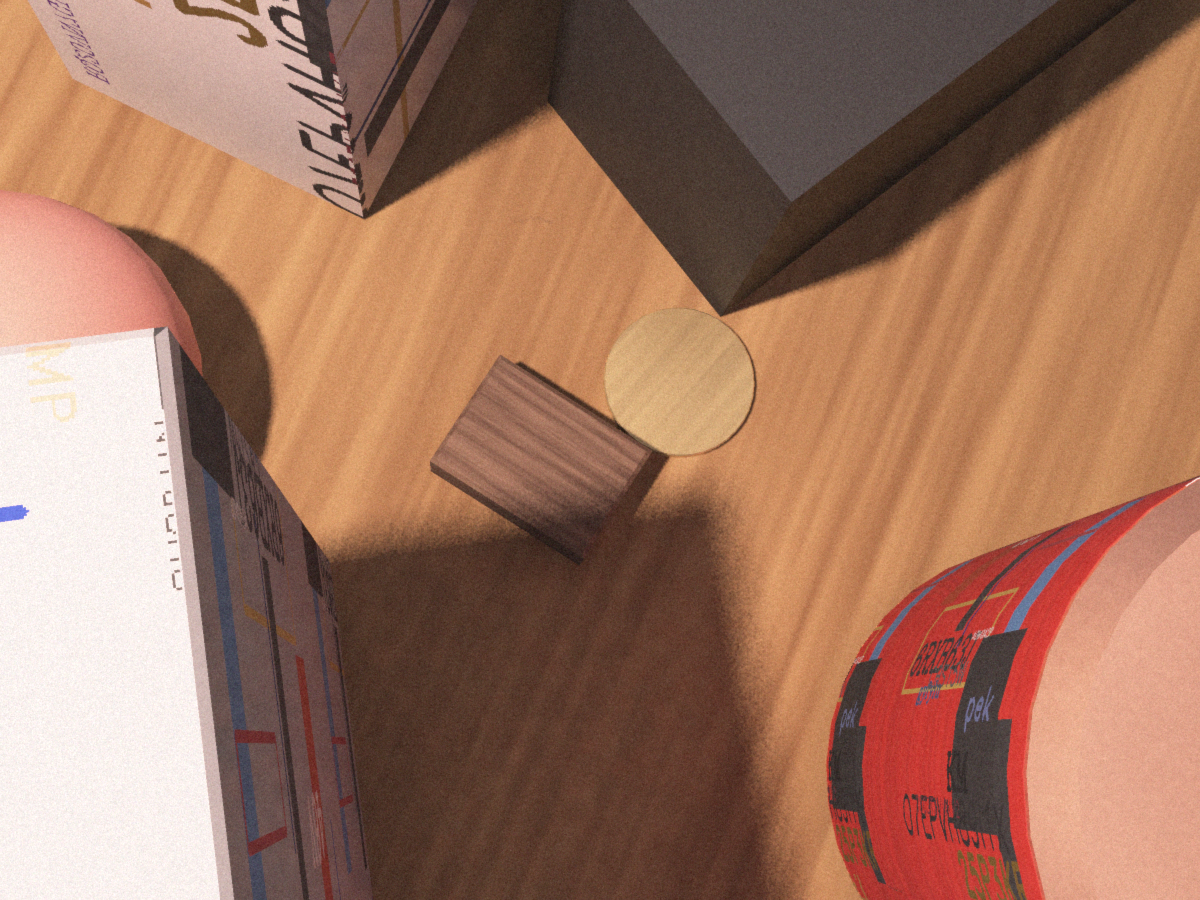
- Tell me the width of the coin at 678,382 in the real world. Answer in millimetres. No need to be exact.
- The span of the coin at 678,382 from edge to edge is 25 mm.
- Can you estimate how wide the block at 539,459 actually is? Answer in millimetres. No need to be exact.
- The span of the block at 539,459 from edge to edge is 28 mm.
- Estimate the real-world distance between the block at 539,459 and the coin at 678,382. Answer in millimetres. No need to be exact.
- Taking depth into account, the block at 539,459 and the coin at 678,382 are 29 mm apart.
